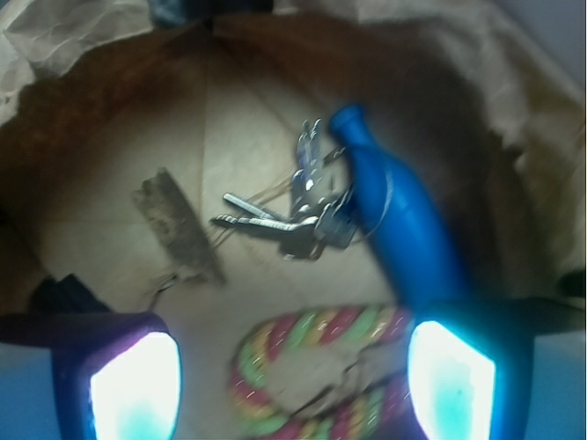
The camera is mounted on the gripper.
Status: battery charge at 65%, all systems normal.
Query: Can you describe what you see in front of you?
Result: I'm looking down at a collection of odds and ends on a pale brown surface with crumpled brown paper around the edges. There is a bunch of metal keys, a bottle-shaped object, a striped curved item like a candy cane and a flat greyish-brown piece that looks like wood or bark. Two brightly lit gripper fingers show at the bottom of the view.
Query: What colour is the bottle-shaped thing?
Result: Bright blue.
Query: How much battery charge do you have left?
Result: My battery charge is at 65%.
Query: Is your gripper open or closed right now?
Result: The gripper is open, with a wide gap between its two fingers.
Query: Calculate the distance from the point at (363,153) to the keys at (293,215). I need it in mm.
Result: roughly 48 millimetres
